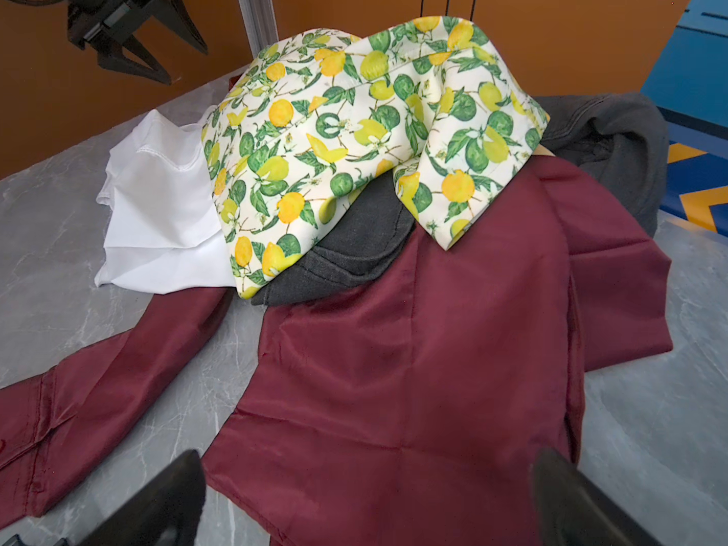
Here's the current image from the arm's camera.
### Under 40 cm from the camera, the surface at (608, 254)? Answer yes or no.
yes

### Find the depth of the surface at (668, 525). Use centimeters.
~21.1 cm

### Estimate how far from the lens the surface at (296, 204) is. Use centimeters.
~24.9 cm

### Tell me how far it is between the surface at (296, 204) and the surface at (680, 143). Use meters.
~0.403 m

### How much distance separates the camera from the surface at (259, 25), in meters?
~0.640 m

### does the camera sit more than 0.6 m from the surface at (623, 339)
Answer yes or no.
no

